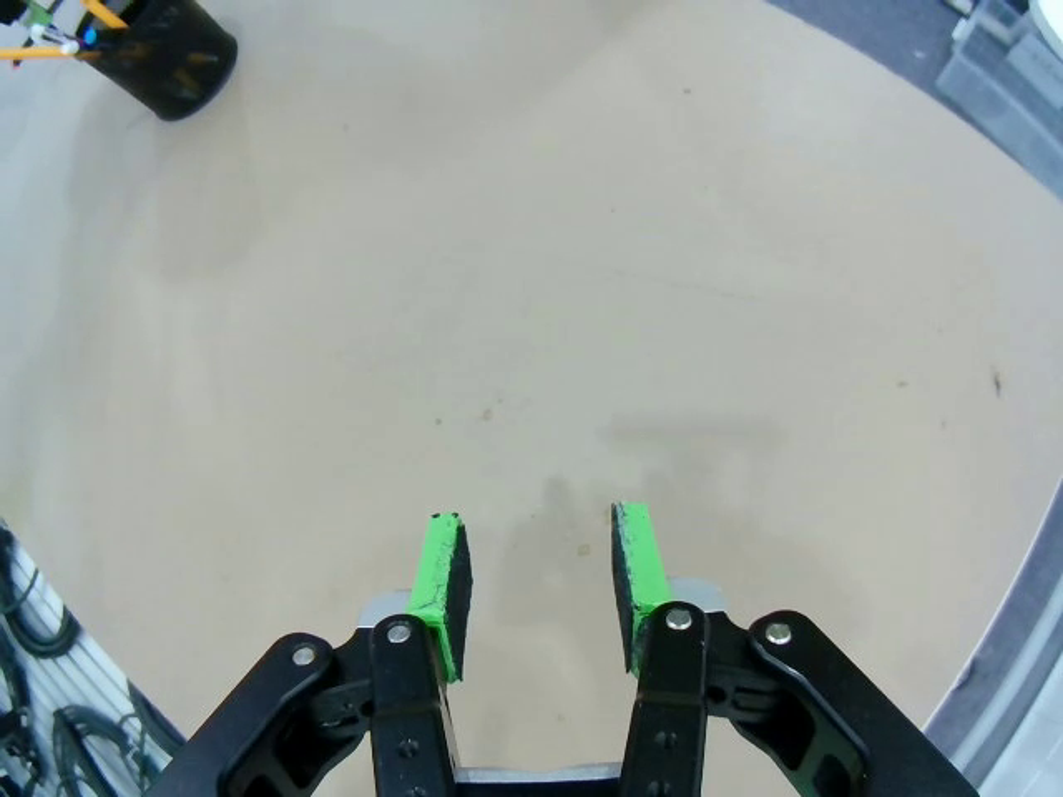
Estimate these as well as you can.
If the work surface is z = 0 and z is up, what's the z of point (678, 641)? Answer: 19.0 centimeters
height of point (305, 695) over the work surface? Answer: 20.7 centimeters
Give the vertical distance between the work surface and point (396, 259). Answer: 0.0 centimeters
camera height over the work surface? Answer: 29.1 centimeters
